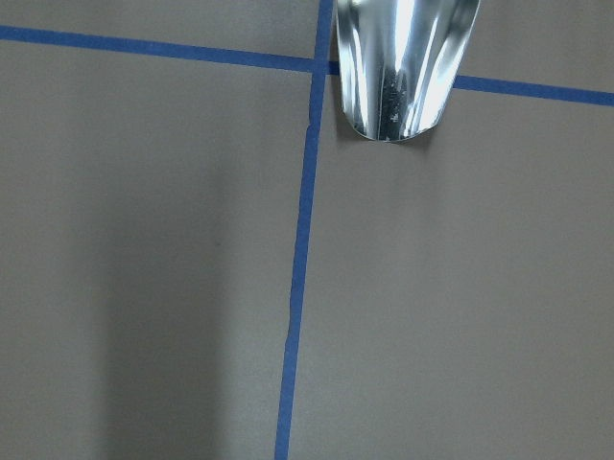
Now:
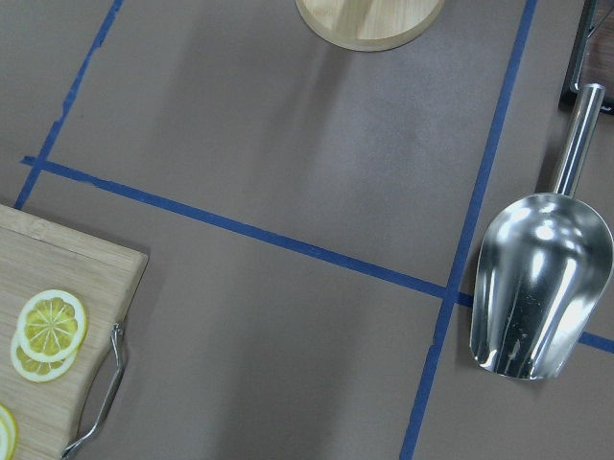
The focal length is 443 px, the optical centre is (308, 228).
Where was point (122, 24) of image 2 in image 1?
out of view
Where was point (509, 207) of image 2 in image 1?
out of view
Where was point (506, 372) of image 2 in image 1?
[388, 136]
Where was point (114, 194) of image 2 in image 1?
out of view
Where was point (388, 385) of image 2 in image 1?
[269, 180]
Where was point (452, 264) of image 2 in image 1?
[316, 32]
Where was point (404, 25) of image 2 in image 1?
out of view
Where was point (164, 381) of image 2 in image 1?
[19, 234]
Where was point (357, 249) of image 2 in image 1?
[204, 35]
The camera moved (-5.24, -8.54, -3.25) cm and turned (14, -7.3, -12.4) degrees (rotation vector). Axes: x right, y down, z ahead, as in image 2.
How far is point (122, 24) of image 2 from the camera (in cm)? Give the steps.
Match in image 1: out of view, so can't triangulate
Estimated depth ~ 45.3 cm
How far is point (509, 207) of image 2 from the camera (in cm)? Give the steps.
Match in image 1: out of view, so can't triangulate
Estimated depth ~ 34.7 cm
